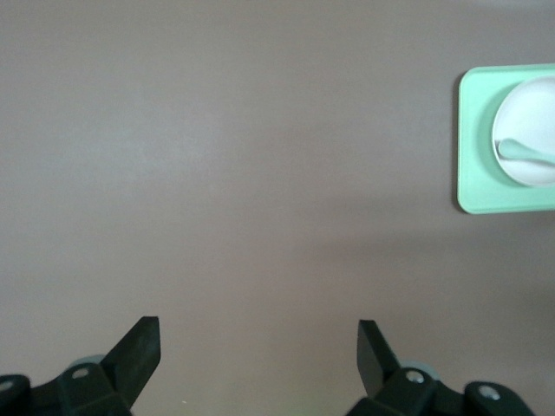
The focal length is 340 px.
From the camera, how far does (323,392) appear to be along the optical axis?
0.68 meters

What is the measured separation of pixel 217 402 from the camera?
2.198 ft

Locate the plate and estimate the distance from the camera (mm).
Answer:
(529, 113), 615 mm

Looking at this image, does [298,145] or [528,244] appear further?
[528,244]

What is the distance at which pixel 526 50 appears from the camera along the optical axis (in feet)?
2.02

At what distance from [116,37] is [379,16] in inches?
18.35

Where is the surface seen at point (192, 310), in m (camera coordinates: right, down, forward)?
(-0.170, 0.191, 0.645)

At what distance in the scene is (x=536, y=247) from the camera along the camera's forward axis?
2.170 feet

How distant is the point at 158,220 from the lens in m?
0.62

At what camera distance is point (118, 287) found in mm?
635

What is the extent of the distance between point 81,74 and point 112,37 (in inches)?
3.33

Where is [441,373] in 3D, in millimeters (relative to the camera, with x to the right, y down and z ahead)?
(331, 331, 683)

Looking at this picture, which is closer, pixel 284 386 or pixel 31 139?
pixel 31 139

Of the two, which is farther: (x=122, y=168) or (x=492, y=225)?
(x=492, y=225)

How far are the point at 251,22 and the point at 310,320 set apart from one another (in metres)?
0.56

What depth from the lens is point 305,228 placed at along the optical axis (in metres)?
0.64

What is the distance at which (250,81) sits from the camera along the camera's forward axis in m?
0.60

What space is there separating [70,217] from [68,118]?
0.585 ft
